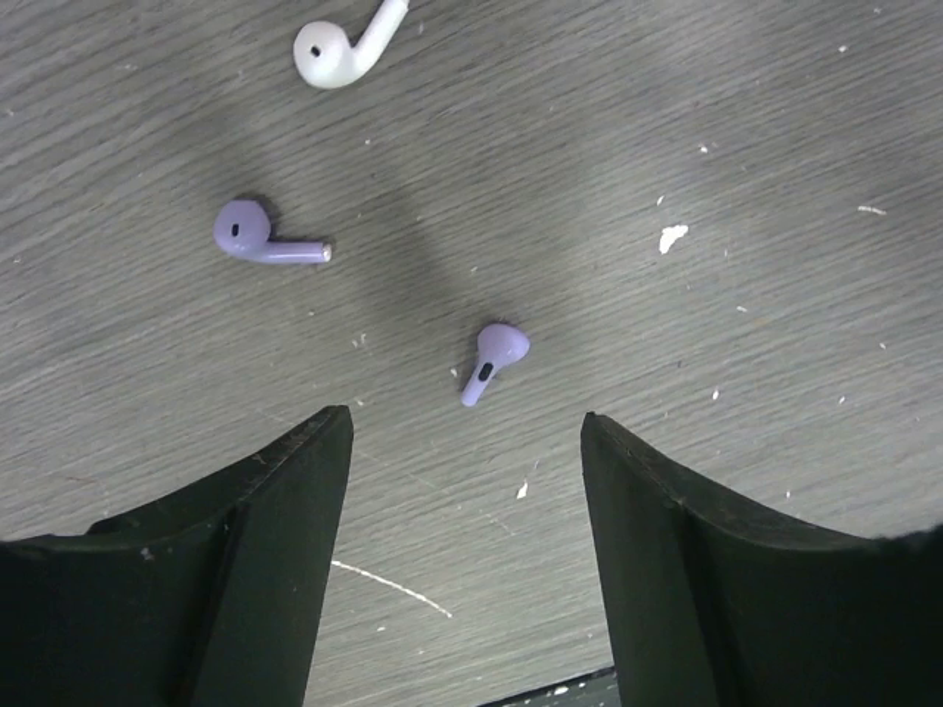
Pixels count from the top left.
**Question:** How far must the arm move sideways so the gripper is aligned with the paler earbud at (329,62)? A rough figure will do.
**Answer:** Left 0.03m

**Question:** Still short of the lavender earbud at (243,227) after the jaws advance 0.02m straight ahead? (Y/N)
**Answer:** Y

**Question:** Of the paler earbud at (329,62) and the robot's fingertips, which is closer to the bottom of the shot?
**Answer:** The robot's fingertips

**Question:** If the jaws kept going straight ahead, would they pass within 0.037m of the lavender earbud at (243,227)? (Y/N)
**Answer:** N

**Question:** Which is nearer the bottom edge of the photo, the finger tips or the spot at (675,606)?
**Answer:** The spot at (675,606)

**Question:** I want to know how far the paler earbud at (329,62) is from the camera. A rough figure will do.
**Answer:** 0.15m

